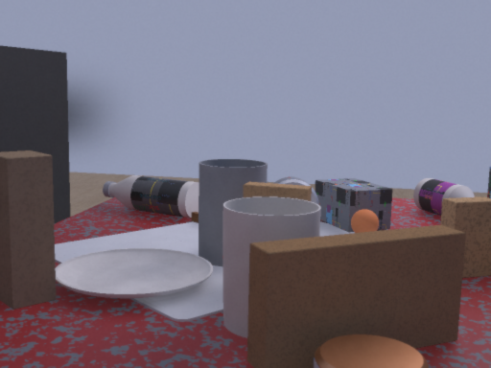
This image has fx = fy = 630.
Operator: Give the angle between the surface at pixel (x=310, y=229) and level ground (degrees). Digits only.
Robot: 90
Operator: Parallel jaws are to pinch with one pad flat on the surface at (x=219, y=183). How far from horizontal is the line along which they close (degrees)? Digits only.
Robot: 0
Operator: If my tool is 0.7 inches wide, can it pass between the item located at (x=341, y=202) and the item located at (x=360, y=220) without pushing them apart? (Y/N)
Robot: N.
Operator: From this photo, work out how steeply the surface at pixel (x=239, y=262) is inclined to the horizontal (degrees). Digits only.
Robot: 89
